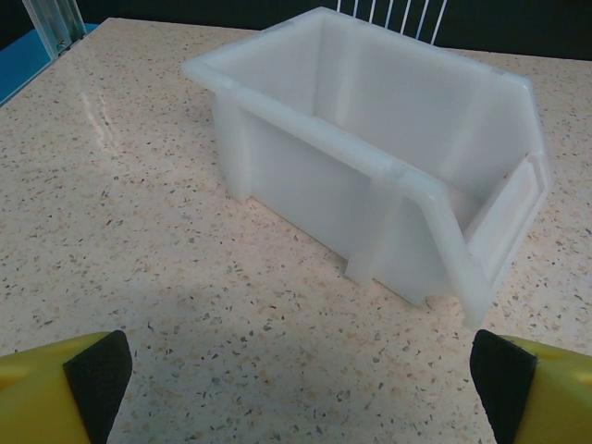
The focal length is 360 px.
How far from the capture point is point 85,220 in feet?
0.698

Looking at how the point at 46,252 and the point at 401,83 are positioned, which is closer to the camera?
the point at 46,252

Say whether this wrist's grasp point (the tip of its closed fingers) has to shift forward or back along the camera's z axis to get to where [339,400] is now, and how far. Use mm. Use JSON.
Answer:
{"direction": "forward", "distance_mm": 61}

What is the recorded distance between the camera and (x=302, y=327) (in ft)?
0.574

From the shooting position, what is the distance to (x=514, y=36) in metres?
0.395

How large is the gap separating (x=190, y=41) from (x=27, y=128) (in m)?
0.191

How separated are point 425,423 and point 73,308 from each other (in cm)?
17.1

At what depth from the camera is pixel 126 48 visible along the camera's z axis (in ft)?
1.201

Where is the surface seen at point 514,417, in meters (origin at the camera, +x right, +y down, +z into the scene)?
(0.047, 0.042, 0.076)

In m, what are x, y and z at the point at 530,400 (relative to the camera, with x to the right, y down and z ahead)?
(0.047, 0.036, 0.071)

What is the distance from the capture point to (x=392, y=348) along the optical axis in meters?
0.170

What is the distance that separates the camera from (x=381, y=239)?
0.530ft

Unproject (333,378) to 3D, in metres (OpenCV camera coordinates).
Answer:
(0.017, 0.070, 0.160)

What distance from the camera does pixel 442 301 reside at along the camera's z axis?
188 mm

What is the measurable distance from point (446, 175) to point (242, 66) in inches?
5.79

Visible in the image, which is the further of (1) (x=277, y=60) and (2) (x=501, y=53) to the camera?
(2) (x=501, y=53)

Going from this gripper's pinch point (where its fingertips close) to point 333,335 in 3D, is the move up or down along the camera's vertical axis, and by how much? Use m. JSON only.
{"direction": "down", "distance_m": 0.021}

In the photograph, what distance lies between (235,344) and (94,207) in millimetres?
127

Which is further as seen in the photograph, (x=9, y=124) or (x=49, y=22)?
(x=49, y=22)

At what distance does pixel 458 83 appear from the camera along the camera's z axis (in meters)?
0.204

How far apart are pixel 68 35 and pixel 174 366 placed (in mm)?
425

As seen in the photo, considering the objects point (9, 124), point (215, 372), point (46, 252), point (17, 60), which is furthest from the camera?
point (17, 60)

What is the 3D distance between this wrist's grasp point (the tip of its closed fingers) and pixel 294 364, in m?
0.076

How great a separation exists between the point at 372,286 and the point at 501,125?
0.119 m

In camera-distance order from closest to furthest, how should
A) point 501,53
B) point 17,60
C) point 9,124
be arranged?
point 9,124, point 17,60, point 501,53

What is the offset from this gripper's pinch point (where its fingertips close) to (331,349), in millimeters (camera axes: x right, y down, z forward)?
(15, 26, 76)

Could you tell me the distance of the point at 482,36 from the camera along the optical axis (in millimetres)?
397
